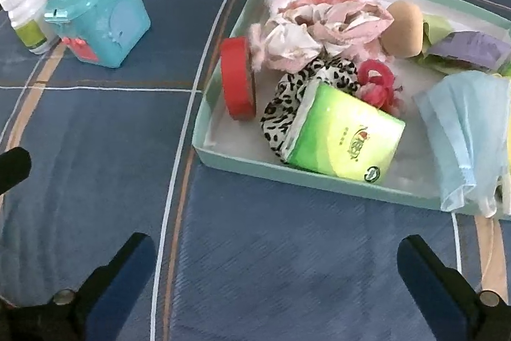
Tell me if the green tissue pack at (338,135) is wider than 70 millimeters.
no
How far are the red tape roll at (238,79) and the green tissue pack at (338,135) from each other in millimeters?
roughly 68 millimeters
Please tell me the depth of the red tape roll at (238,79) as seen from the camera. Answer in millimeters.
roughly 172 millimeters
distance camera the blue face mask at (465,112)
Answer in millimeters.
roughly 158 millimeters
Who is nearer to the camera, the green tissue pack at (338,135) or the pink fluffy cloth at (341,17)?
the green tissue pack
